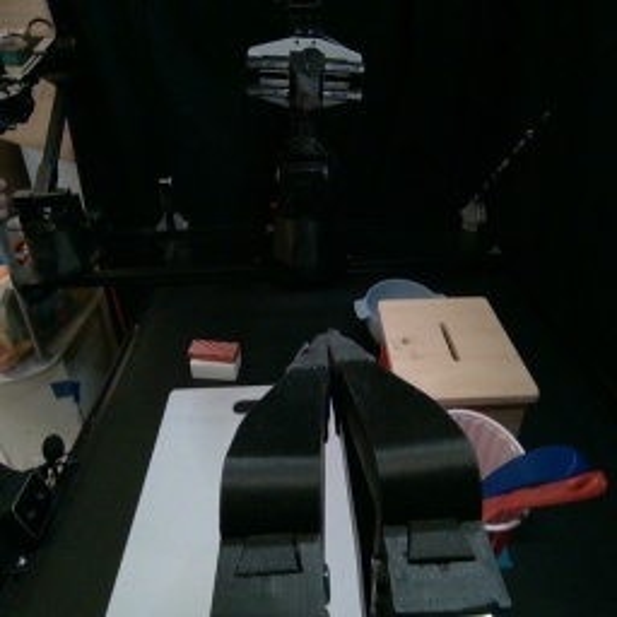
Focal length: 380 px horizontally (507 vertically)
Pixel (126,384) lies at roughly 565 mm from the camera.
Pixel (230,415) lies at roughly 523 mm from the camera.
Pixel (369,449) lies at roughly 82 mm from the camera.
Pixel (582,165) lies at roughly 600 mm from the camera.
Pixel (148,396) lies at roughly 548 mm from the camera.
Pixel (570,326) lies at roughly 646 mm from the camera.
